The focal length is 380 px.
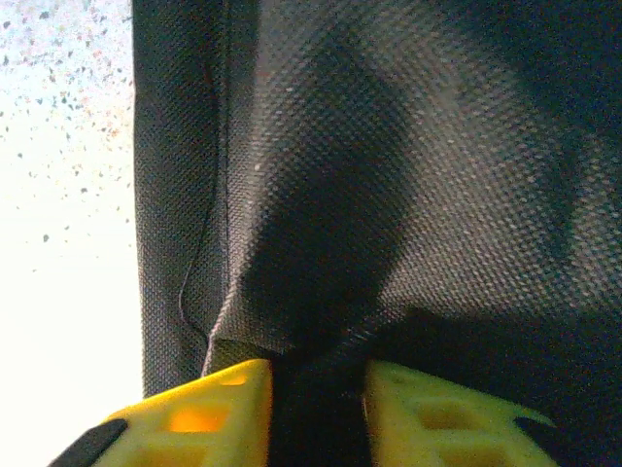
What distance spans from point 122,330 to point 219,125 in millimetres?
113

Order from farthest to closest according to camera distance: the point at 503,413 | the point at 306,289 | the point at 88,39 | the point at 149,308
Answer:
the point at 88,39 > the point at 149,308 > the point at 306,289 > the point at 503,413

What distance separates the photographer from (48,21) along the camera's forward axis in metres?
0.164

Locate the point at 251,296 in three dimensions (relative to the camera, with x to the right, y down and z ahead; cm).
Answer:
(-1.4, 1.3, 8.6)

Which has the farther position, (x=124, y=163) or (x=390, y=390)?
(x=124, y=163)

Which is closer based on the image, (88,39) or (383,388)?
(383,388)

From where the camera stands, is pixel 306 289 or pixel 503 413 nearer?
pixel 503 413

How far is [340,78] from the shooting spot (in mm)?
73

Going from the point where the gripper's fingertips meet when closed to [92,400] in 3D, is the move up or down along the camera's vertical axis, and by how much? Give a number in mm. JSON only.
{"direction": "down", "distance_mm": 39}

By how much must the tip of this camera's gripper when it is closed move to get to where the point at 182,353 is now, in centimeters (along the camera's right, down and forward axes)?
(-3.9, -0.1, 1.6)

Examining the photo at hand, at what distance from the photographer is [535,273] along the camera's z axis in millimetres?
65

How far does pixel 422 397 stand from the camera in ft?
0.233

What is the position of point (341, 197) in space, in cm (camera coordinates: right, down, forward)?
(0.6, -0.9, 8.2)

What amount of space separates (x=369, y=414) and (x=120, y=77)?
0.533 feet

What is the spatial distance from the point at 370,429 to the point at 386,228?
0.148ft

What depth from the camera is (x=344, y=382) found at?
8.4cm

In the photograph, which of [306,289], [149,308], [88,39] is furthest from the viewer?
[88,39]

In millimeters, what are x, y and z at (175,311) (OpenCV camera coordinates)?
(-39, 21, 108)

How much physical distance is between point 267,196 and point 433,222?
35 millimetres

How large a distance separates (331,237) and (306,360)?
0.095 feet

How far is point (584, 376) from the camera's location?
0.068 metres

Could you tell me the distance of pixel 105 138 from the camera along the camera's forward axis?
0.163 meters

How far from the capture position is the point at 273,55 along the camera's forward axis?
2.90 inches

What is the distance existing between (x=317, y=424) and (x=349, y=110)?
6.9 centimetres

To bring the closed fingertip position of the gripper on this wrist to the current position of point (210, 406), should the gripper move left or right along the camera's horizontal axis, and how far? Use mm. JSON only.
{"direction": "left", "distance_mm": 21}

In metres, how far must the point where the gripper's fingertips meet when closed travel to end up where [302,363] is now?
0.008

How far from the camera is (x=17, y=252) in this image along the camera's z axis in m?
0.171
